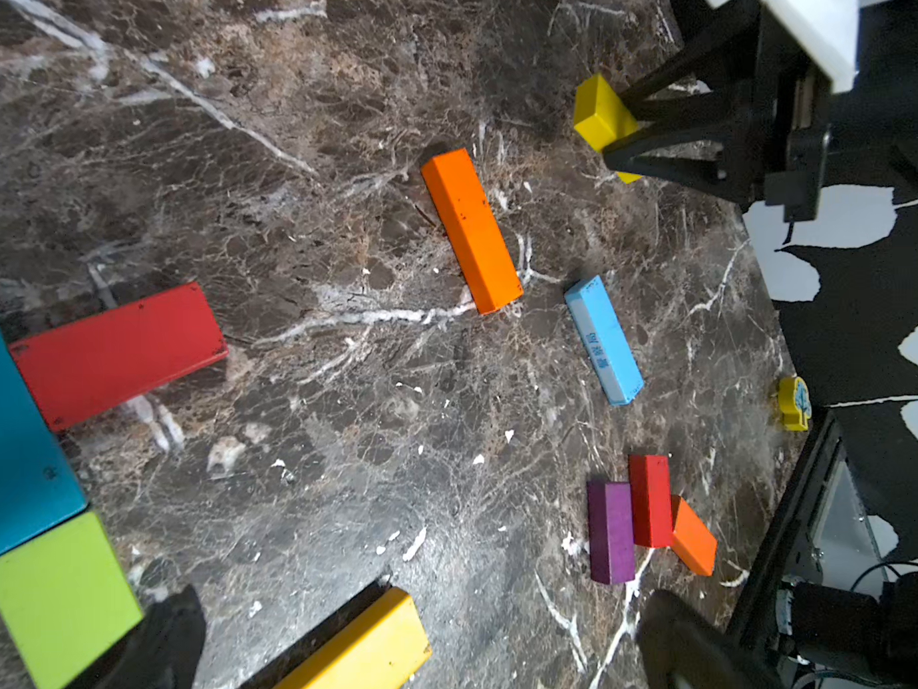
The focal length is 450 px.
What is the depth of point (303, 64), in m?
0.229
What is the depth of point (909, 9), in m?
0.185
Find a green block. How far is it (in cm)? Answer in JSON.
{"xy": [62, 599], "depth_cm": 13.8}
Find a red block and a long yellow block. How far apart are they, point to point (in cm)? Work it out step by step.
Red block: pixel (116, 353), depth: about 15.5 cm
Long yellow block: pixel (318, 682), depth: about 17.6 cm
Difference in the image plane: about 13.7 cm
Depth difference = 17.6 - 15.5 = 2.1 cm
Total distance = sqrt(difference in the image plane^2 + depth difference^2) = sqrt(13.7^2 + 2.1^2) = 13.9 cm
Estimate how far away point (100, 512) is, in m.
0.158
